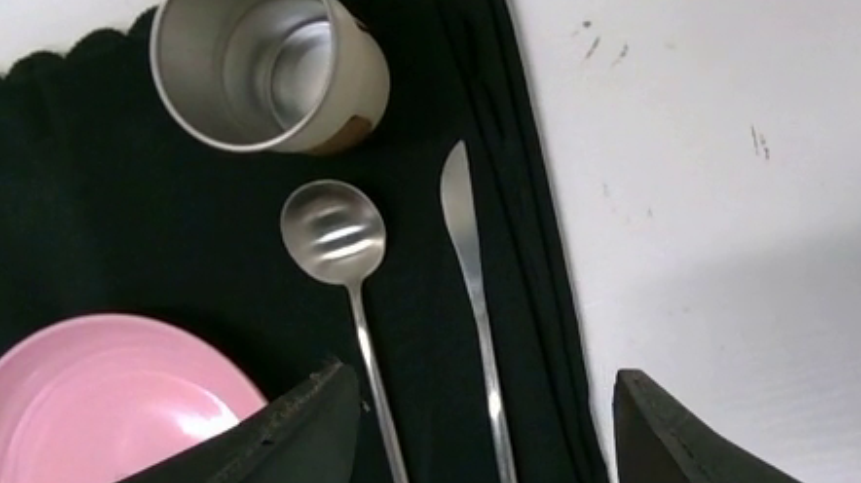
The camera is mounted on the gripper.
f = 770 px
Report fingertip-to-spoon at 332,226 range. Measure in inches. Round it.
9 inches.
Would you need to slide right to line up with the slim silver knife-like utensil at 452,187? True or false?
False.
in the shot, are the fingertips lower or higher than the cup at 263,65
Lower.
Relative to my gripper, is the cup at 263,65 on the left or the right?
Left.
